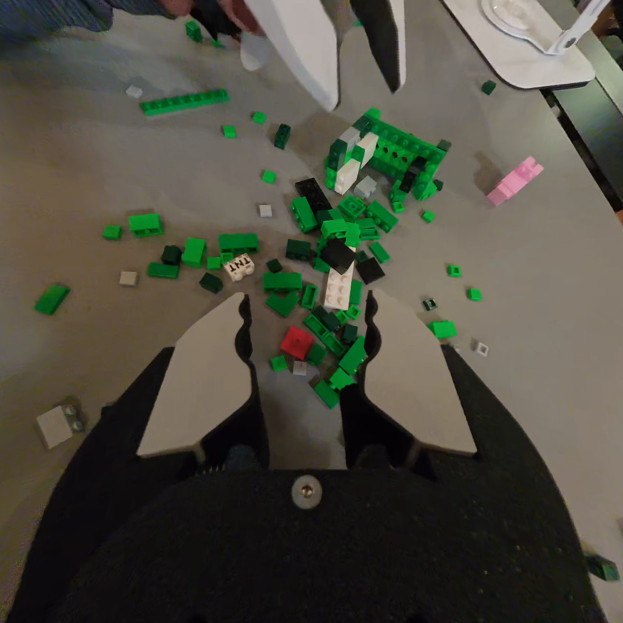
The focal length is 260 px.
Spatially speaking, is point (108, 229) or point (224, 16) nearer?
point (224, 16)

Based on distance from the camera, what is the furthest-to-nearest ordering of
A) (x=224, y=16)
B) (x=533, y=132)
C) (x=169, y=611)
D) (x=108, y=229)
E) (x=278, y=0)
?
(x=533, y=132)
(x=108, y=229)
(x=224, y=16)
(x=278, y=0)
(x=169, y=611)

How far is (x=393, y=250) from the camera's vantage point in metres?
0.197

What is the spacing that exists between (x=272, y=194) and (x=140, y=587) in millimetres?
198

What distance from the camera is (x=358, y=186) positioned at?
0.199 meters

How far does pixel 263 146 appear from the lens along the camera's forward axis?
20.3 centimetres

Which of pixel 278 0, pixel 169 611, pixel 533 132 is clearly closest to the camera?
pixel 169 611

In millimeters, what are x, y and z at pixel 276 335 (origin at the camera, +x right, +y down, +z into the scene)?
(-21, 15, 161)

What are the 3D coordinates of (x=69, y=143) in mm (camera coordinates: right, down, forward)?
(-160, -111, 173)

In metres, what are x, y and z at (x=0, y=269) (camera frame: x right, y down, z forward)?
(-0.169, -0.023, 0.142)

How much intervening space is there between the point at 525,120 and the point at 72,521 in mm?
433

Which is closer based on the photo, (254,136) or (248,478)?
(248,478)

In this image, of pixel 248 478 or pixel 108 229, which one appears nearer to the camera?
pixel 248 478

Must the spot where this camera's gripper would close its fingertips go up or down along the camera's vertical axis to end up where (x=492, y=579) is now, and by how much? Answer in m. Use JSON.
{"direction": "down", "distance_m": 0.050}

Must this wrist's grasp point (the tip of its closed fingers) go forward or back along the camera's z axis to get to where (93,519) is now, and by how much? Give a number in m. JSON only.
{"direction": "back", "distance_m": 0.095}

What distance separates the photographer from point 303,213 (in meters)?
0.182

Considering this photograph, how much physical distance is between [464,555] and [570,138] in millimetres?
441

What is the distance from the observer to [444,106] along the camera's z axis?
26.1cm

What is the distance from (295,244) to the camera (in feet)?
0.568

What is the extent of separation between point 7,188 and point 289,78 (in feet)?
0.730

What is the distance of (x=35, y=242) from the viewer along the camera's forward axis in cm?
15.0

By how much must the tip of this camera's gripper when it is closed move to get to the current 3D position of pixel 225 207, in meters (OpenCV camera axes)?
(-0.059, -0.062, 0.037)

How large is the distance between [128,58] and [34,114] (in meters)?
0.083

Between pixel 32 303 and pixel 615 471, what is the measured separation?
1.225 feet

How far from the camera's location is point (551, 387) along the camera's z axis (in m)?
0.186

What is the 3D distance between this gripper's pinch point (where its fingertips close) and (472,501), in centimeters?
10.9

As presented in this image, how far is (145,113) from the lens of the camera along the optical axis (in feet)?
0.623
